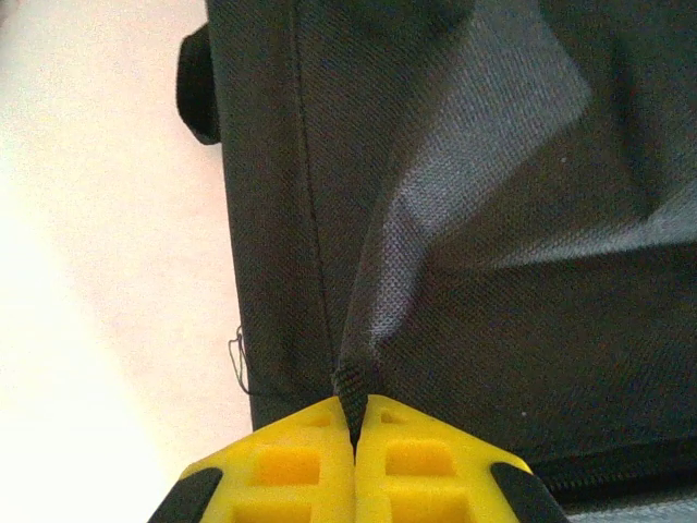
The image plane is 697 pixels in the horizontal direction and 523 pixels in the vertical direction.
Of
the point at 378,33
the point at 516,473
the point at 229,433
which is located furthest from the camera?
the point at 229,433

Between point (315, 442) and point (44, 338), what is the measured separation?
0.669 ft

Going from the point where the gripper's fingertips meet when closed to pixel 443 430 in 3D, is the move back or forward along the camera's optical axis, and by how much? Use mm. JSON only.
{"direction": "back", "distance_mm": 19}

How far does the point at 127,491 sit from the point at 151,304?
0.09m

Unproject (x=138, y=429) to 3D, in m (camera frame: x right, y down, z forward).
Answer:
(-0.102, 0.082, 0.206)

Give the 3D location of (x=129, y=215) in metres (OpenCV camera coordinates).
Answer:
(-0.110, -0.023, 0.212)

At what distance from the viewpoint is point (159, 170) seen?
212 mm

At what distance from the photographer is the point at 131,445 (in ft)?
0.68

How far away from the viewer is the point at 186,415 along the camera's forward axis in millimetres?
204

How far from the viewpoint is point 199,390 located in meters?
0.20

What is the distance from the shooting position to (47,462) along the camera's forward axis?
209 mm

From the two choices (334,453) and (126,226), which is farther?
(126,226)

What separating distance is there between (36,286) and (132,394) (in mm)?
75

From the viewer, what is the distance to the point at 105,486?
0.21m

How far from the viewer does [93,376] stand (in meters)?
0.21

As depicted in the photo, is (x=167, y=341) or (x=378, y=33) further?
(x=167, y=341)

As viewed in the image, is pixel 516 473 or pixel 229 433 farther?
pixel 229 433

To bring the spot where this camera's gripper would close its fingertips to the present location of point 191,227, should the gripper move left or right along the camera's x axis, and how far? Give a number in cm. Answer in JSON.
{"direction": "left", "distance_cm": 7.9}

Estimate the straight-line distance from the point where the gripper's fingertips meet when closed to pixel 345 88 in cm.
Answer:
8.9

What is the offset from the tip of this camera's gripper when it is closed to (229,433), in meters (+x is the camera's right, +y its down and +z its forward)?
(-0.058, 0.047, 0.108)

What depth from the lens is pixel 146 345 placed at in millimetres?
208

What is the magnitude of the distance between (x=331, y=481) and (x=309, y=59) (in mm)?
108

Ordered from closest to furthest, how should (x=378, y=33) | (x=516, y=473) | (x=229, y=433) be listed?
(x=516, y=473) → (x=378, y=33) → (x=229, y=433)

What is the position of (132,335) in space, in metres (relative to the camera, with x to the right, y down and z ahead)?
(-0.106, 0.036, 0.208)

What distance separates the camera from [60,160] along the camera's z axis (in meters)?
0.22

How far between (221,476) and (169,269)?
0.541ft
